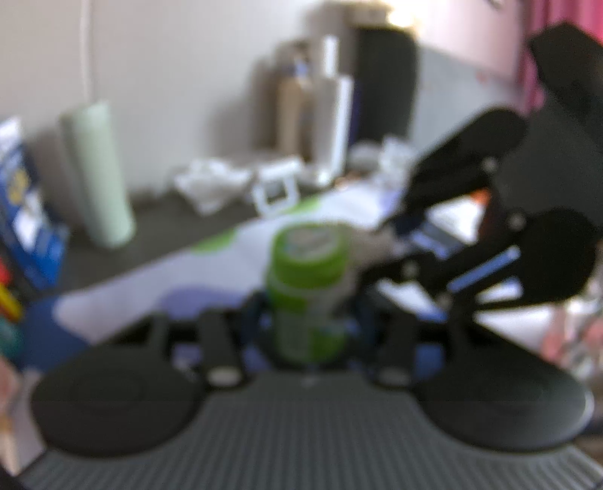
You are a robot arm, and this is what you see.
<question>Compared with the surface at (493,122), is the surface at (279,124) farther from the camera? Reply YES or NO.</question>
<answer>YES</answer>
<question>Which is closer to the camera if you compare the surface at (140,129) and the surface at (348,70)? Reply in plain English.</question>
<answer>That's the surface at (140,129).</answer>
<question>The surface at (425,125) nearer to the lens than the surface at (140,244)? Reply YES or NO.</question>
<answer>NO</answer>
